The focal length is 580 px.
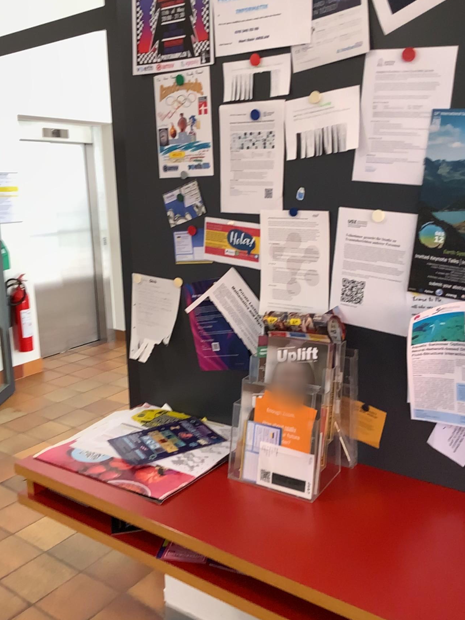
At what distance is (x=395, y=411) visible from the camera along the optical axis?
58.2 inches

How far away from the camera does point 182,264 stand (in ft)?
5.94

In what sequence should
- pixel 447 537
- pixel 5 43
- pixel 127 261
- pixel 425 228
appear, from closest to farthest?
pixel 447 537, pixel 425 228, pixel 127 261, pixel 5 43

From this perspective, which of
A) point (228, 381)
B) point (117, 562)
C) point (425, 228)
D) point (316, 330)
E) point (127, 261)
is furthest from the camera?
point (117, 562)

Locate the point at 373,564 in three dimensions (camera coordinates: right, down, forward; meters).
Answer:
(0.27, 0.49, 1.15)

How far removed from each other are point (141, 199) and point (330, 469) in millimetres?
998

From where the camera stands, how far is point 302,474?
1417mm

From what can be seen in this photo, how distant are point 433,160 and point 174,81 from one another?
81 centimetres

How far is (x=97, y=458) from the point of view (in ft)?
5.24

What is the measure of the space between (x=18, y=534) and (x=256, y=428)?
1.88 m

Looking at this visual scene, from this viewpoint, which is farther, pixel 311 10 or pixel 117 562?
pixel 117 562

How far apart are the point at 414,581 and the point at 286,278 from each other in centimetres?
80

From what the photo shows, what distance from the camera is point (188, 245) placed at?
178 cm

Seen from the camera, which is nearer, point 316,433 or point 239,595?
point 239,595

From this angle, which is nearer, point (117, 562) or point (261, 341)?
point (261, 341)

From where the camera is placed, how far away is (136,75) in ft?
5.80

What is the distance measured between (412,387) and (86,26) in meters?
2.02

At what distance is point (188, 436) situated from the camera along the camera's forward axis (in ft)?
5.66

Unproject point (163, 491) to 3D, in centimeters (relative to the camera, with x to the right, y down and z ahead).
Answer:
(-17, 44, 144)

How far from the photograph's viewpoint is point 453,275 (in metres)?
1.32

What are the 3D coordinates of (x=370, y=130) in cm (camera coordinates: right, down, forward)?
(33, -43, 138)

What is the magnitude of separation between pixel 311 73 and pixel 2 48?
2.00 m

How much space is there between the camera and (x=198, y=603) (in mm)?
2167
